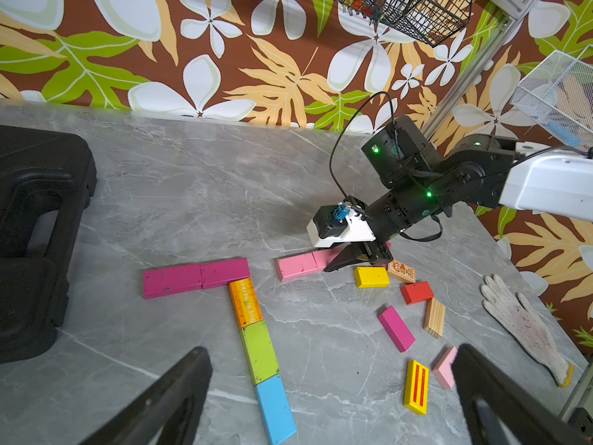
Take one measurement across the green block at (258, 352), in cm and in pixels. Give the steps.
Physical size ≈ 3.1 cm
Opposite edges: (247, 356), (273, 348)
Size in the image = √((273 - 247)² + (356 - 348)²) = 27 px
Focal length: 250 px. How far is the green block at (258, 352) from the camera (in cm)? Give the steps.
Depth = focal length × physical size / size in the image = 250 × 3.1 / 27 = 28.7 cm
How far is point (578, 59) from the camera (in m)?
0.57
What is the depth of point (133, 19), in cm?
37.5
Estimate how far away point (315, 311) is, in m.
0.37
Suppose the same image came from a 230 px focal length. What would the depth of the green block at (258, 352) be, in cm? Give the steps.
Depth = focal length × physical size / size in the image = 230 × 3.1 / 27 = 26.4 cm
